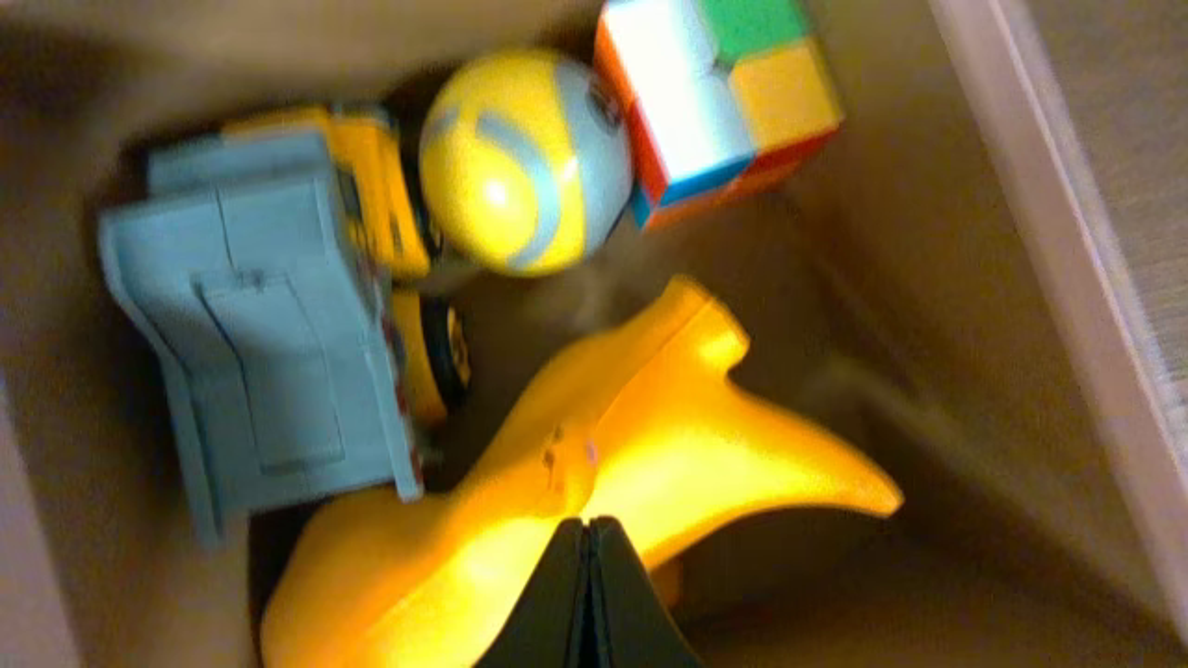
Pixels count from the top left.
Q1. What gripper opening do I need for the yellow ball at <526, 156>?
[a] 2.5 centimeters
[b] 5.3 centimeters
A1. b

